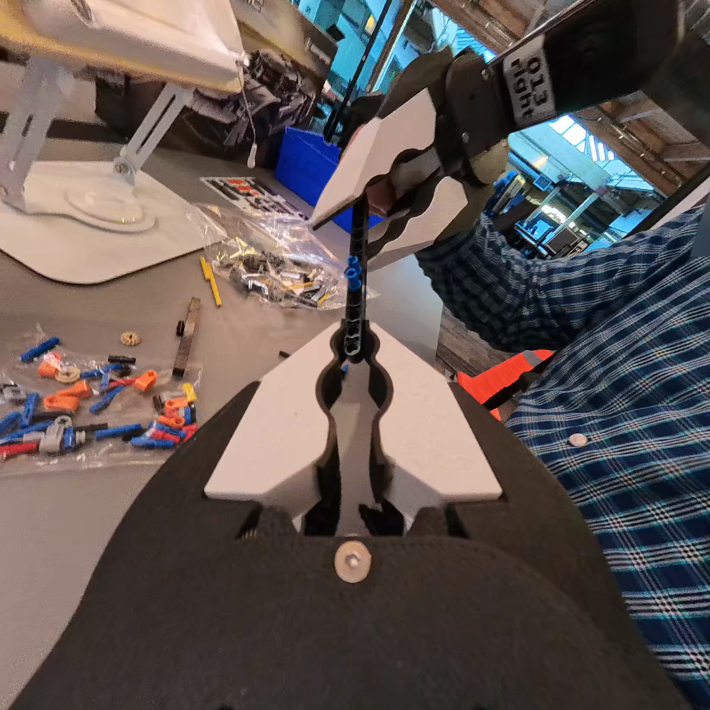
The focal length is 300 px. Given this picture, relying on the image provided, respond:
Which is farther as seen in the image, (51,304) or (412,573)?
(51,304)

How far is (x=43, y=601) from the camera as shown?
136mm

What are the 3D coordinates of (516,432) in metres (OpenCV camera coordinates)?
(0.155, 0.075, 0.287)

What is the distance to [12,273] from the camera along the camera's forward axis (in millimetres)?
228

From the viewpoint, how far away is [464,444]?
0.243 feet

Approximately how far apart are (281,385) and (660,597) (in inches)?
9.60

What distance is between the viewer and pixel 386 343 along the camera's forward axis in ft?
0.38

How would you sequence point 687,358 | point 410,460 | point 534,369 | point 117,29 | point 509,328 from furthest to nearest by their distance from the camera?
point 534,369 → point 509,328 → point 687,358 → point 117,29 → point 410,460

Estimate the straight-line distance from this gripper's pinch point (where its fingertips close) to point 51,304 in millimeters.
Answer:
247

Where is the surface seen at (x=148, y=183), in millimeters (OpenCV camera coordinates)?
(-275, -228, 395)

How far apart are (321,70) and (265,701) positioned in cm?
85.1

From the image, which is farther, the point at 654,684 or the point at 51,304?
the point at 51,304

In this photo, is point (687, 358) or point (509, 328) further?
point (509, 328)

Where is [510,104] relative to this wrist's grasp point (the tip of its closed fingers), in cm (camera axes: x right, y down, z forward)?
(10.1, -14.7, 4.2)

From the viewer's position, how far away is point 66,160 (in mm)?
347

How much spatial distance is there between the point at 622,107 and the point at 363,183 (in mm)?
7545

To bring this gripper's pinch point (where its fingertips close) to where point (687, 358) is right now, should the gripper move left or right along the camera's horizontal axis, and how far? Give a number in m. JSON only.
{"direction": "right", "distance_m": 0.241}

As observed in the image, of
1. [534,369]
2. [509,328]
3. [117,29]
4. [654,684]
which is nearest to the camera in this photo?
[654,684]

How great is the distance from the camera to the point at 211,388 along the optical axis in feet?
0.82

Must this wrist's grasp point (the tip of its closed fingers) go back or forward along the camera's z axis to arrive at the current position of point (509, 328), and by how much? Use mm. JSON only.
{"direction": "forward", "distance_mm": 230}

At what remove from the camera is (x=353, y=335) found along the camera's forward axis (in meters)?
0.12

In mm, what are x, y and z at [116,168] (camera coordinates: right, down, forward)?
(-279, -219, 349)

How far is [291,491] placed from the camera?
6.5 cm

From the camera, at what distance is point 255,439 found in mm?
75

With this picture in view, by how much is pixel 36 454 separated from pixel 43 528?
0.04 m

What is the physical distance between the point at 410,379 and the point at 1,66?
0.71 m

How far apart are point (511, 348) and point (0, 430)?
19.05 inches
